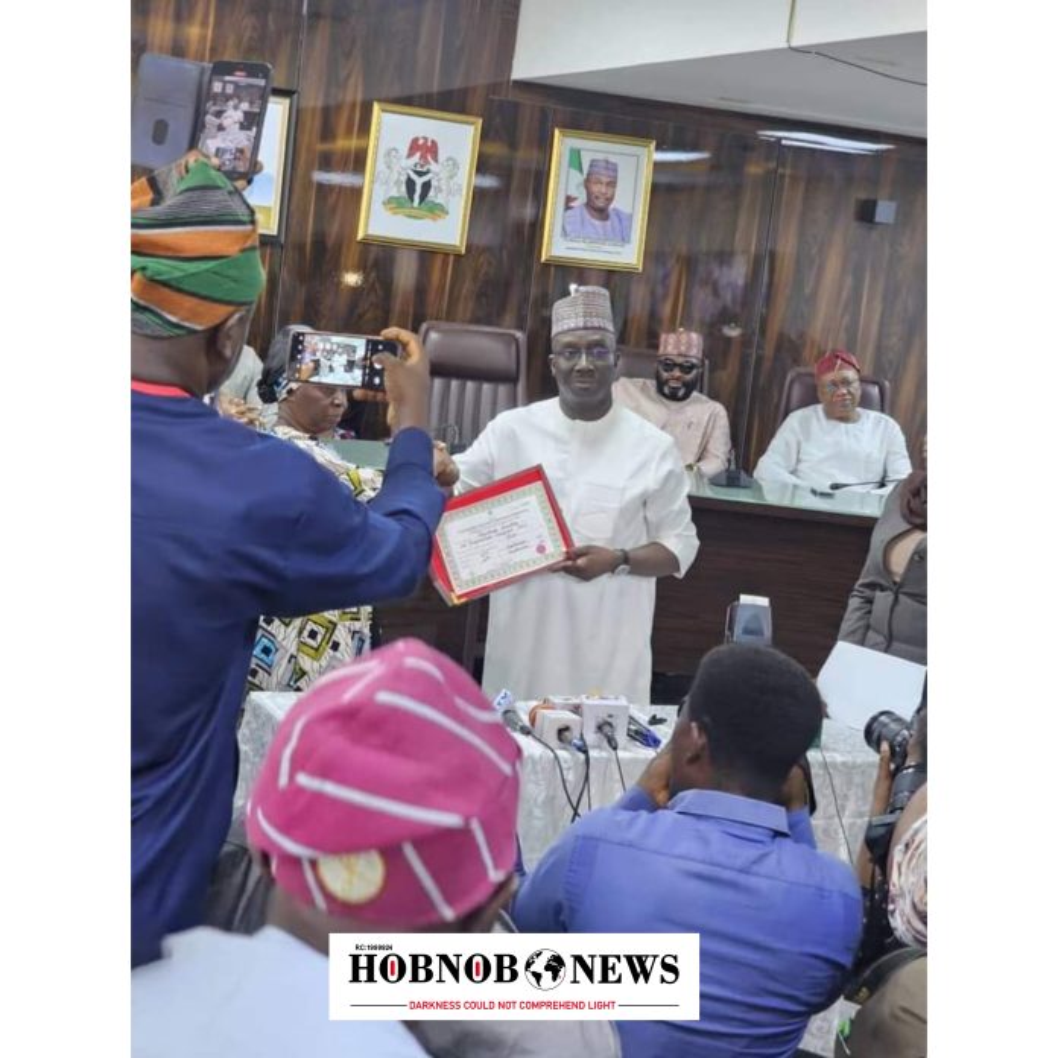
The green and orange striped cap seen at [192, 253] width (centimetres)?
Looks like 21 cm.
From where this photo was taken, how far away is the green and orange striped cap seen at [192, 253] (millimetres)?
Approximately 2798 mm.
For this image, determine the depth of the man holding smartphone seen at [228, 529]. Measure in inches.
The camera is 111 in from the man holding smartphone seen at [228, 529].
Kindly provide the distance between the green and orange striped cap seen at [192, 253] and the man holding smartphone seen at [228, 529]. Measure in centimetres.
Best guess: 34 cm.
